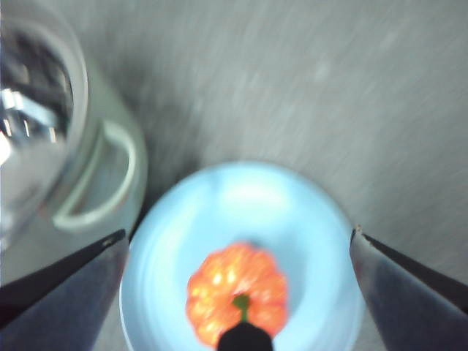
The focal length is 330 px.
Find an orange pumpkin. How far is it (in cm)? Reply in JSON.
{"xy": [238, 285], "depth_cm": 23.7}
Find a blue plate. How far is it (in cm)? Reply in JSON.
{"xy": [260, 204], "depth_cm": 31.7}
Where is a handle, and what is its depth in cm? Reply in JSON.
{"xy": [67, 222], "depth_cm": 20.5}
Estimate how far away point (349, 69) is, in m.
0.379
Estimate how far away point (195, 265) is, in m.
0.301
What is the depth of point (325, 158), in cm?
33.7
